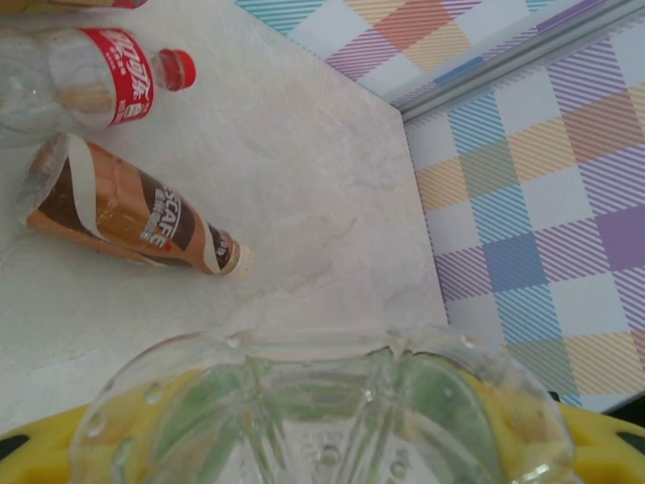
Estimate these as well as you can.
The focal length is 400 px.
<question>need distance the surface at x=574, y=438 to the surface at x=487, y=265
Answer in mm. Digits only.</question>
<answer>690</answer>
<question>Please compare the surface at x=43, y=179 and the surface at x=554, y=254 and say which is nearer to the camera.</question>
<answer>surface at x=43, y=179</answer>
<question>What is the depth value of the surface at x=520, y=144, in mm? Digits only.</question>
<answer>678</answer>
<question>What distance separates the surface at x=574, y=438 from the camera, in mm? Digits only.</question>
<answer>63</answer>
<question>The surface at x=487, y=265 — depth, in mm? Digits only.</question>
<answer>701</answer>
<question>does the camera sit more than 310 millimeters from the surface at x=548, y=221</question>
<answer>yes</answer>
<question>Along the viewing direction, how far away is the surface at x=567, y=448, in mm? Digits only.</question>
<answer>61</answer>
